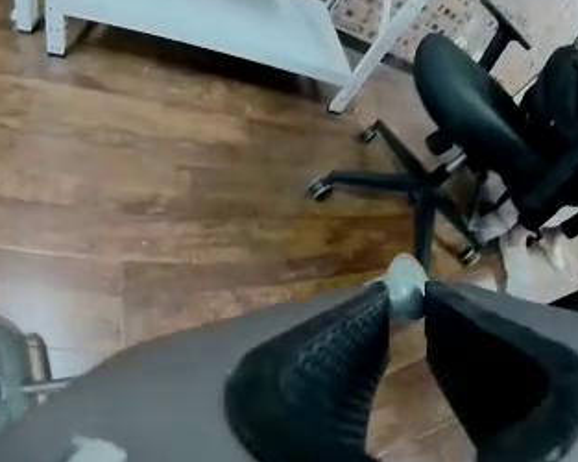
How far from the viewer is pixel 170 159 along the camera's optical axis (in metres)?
0.70

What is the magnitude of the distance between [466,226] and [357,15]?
1185 millimetres

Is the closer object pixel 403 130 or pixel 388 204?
pixel 388 204

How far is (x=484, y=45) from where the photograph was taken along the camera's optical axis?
127.4cm

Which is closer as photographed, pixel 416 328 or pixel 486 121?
pixel 486 121

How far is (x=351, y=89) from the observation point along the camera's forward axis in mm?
897

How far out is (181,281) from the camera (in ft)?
1.98

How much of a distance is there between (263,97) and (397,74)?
102.7 cm

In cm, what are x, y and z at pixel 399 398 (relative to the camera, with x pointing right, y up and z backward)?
(22.5, -41.2, -62.3)

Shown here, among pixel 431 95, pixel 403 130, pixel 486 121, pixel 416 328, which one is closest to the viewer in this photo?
pixel 486 121

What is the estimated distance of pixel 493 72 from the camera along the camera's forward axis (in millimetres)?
1504

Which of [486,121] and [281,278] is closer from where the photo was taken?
[486,121]

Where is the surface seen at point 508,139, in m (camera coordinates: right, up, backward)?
(0.379, 0.148, -0.369)

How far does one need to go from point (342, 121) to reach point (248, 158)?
0.44 metres

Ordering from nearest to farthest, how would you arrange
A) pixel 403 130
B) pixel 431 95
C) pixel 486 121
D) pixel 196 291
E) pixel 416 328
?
pixel 486 121 → pixel 431 95 → pixel 196 291 → pixel 416 328 → pixel 403 130

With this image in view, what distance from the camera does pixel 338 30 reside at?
1.22 metres

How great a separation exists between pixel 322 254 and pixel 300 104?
21.98 inches

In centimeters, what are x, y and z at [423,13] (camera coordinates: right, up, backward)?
(65.8, 118.9, -110.3)

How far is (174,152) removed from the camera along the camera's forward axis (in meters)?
0.71

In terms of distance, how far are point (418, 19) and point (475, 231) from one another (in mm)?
1247

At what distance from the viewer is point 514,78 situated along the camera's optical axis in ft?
5.13

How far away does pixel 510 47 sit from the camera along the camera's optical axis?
126.0 centimetres

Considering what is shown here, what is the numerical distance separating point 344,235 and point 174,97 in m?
0.62
